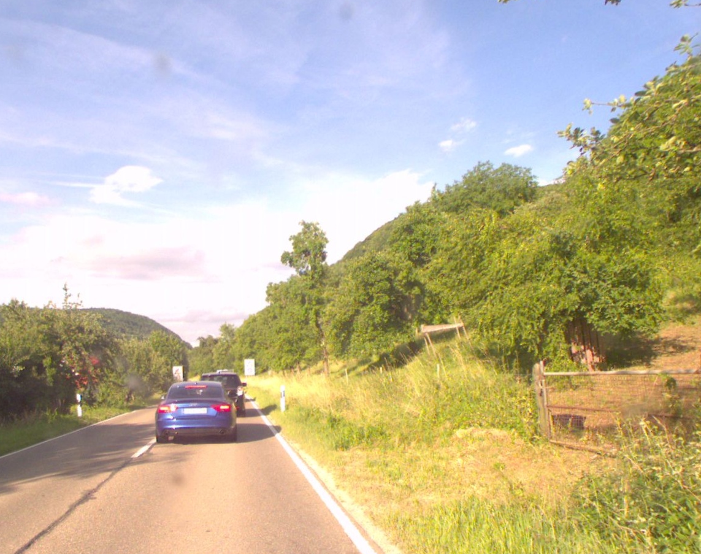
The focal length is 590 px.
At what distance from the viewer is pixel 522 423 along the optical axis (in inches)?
411

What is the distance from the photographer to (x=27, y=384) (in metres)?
22.3

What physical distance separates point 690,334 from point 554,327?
247 inches

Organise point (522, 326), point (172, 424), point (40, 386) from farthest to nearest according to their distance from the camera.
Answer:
point (40, 386) → point (522, 326) → point (172, 424)

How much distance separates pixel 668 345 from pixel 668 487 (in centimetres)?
1675

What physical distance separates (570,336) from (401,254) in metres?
13.5

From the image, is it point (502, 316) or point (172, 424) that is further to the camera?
point (502, 316)

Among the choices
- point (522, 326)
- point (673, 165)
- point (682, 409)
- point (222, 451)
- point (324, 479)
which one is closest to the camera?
point (673, 165)

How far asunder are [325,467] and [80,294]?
93.1ft

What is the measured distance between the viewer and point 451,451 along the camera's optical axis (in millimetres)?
10390

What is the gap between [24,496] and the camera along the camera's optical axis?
6.65 meters

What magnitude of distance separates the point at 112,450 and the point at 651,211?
14158 millimetres

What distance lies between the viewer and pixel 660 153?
3.23 meters

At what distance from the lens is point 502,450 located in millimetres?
9729

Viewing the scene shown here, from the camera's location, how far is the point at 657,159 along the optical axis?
3266 millimetres

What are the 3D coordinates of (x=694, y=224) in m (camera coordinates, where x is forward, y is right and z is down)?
(20.76, 9.94, -1.32)

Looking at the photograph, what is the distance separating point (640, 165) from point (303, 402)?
58.4 feet

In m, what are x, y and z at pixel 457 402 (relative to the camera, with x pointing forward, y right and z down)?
(12.89, 2.13, 2.61)

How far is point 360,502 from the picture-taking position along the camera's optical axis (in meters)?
6.83

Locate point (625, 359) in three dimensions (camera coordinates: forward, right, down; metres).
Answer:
(19.57, 7.92, 2.58)

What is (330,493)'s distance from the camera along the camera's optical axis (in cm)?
738

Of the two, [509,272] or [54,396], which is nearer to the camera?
[509,272]

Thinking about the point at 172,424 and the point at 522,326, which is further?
the point at 522,326
